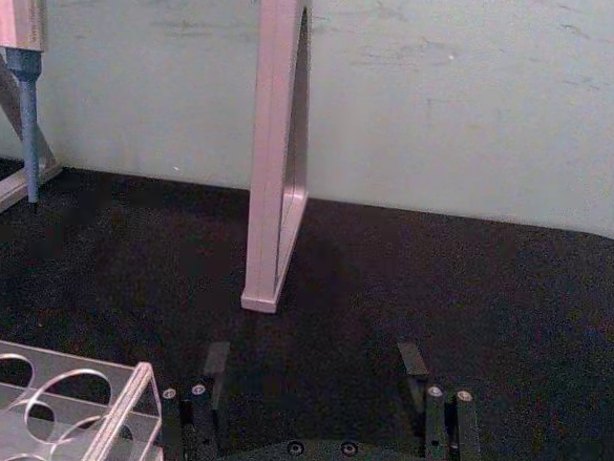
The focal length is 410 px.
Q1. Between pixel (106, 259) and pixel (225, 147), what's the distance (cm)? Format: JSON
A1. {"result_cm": 17.1}

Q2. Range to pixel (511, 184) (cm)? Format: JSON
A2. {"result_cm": 42.0}

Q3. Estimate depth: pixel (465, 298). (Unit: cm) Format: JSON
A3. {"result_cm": 33.7}

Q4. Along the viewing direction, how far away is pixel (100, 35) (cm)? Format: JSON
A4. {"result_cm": 38.7}

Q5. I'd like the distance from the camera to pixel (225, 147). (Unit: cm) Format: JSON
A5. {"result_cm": 44.0}

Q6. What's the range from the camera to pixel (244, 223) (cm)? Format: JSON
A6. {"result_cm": 40.2}

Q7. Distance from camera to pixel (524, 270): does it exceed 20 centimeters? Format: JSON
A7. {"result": true}

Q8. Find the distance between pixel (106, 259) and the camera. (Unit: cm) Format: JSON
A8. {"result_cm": 34.1}

